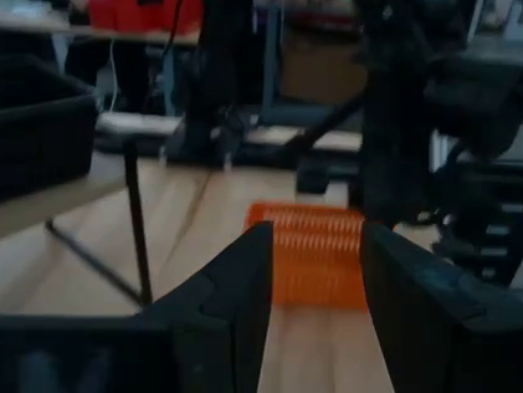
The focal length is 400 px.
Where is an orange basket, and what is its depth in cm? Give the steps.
Location: (308, 250)
Opposite edges: (303, 306), (310, 204)
Size in the image = √((310 − 303)² + (306 − 204)²) = 102 px
Real size ≈ 10.2 cm
Depth = focal length × real size ÷ size in the image = 400 × 10.2 ÷ 102 = 40.0 cm
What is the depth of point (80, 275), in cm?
39.9
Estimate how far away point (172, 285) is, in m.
0.397
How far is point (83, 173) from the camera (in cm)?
30.4
